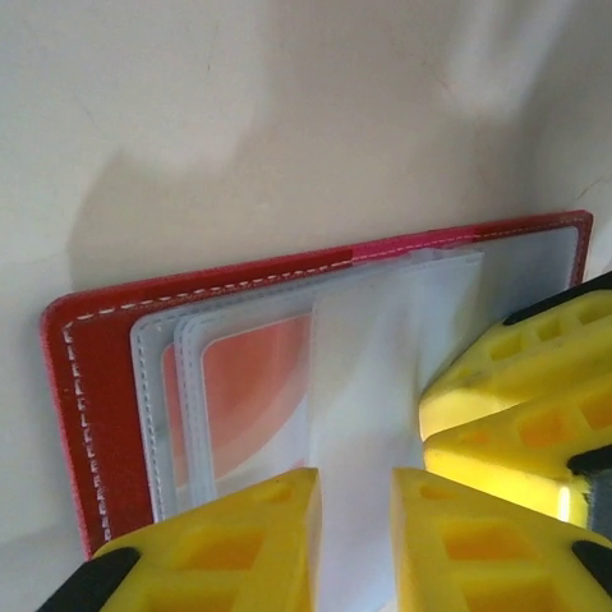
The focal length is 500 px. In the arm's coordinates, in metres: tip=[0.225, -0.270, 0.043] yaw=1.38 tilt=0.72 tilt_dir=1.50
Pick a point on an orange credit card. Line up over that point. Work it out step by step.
Orange credit card: pixel (257, 383)
Where the gripper would land: (296, 445)
Error right in the picture ≈ -0.008 m
Error up in the picture ≈ 0.019 m
Picture right, in the arm's axes = (cos(yaw), sin(yaw)) = (cos(1.38), sin(1.38)) = (0.190, 0.982)
Picture up, in the arm's axes = (-sin(yaw), cos(yaw)) = (-0.982, 0.190)
Move = error right * picture right + error up * picture up = -0.008 * (0.190, 0.982) + 0.019 * (-0.982, 0.190) = (-0.020, -0.004) m
New position = tip + move = (0.225, -0.270) + (-0.020, -0.004) = (0.205, -0.274) m
Distance to move = sqrt((-0.020)^2 + (-0.004)^2) = 0.02040 m
Lined up before the move (within 0.02 m)? 0.02040 >= 0.02, so no
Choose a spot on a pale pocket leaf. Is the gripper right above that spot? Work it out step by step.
Pale pocket leaf: pixel (366, 371)
Where the gripper would land: (296, 445)
Error right in the picture ≈ 0.020 m
Error up in the picture ≈ 0.011 m
Picture right, in the arm's axes = (cos(yaw), sin(yaw)) = (cos(1.38), sin(1.38)) = (0.190, 0.982)
Picture up, in the arm's axes = (-sin(yaw), cos(yaw)) = (-0.982, 0.190)
Move = error right * picture right + error up * picture up = 0.020 * (0.190, 0.982) + 0.011 * (-0.982, 0.190) = (-0.007, 0.022) m
New position = tip + move = (0.225, -0.270) + (-0.007, 0.022) = (0.218, -0.248) m
Distance to move = sqrt((-0.007)^2 + 0.022^2) = 0.023 m
Lined up (within 0.02 m)? 0.023 >= 0.02, so no
